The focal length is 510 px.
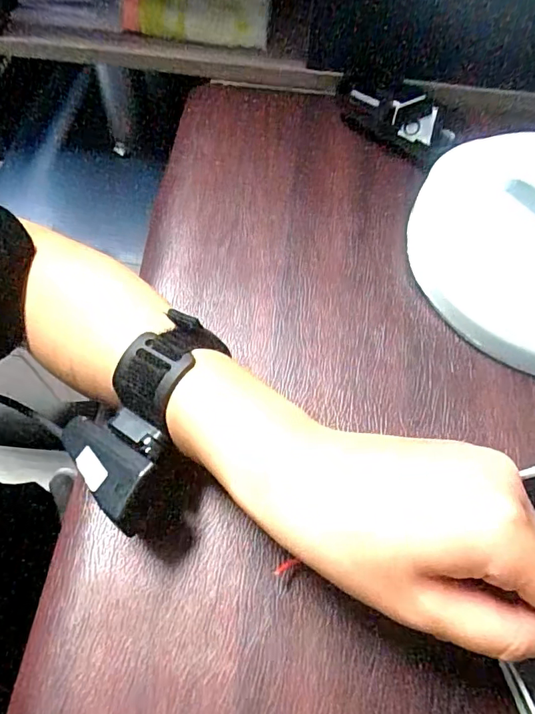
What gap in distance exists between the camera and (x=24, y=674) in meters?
0.247

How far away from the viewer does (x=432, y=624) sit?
17.5 cm

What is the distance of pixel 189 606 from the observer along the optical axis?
0.262 metres

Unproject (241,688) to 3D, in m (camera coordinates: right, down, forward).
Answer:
(-0.012, 0.161, 0.246)

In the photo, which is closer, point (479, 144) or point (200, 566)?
point (200, 566)

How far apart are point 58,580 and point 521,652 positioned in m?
0.217

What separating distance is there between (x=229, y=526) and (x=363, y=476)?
0.113 meters

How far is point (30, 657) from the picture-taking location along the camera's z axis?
25.0 cm

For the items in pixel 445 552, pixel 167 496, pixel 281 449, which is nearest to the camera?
pixel 445 552

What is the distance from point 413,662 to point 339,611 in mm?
42

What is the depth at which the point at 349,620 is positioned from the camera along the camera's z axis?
25.9 centimetres

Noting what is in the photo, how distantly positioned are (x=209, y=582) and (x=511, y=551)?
0.535 feet

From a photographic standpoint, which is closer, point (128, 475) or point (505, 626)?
point (505, 626)

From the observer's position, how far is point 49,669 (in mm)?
247

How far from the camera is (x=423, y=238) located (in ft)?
1.215

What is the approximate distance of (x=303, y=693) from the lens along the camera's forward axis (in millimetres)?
246

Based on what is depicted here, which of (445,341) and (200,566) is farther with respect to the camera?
(445,341)

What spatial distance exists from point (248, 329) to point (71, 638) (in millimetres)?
203

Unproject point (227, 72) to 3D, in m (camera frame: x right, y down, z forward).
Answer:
(-0.037, -0.267, 0.476)

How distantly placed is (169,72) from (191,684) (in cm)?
50.3

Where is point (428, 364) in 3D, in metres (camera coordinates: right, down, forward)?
(0.107, 0.005, 0.336)

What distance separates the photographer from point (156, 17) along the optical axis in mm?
495

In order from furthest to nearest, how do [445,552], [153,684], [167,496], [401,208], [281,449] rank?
1. [401,208]
2. [167,496]
3. [153,684]
4. [281,449]
5. [445,552]
